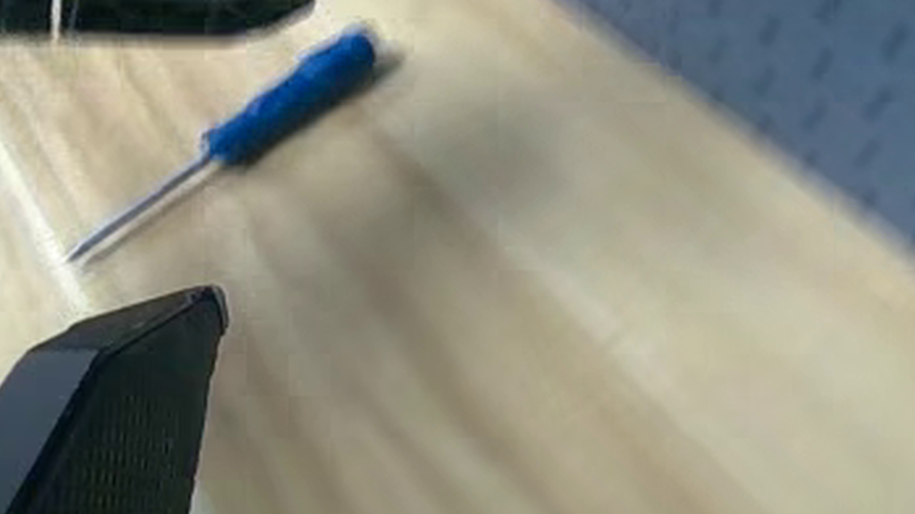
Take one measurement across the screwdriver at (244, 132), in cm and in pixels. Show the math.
Actual size ≈ 14.9 cm
Edge pixels: (70, 252), (372, 45)
Apparent size = sqrt((372 - 70)^2 + (252 - 45)^2) = 366 px
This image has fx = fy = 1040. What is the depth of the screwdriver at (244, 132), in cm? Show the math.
Distance = focal length * actual size / apparent size = 1040 * 14.9 / 366 = 42.3 cm
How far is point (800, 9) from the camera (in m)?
0.323
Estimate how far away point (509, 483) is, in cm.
31.7
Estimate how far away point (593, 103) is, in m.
0.413
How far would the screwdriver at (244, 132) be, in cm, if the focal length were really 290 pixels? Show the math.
Distance = focal length * actual size / apparent size = 290 * 14.9 / 366 = 11.8 cm
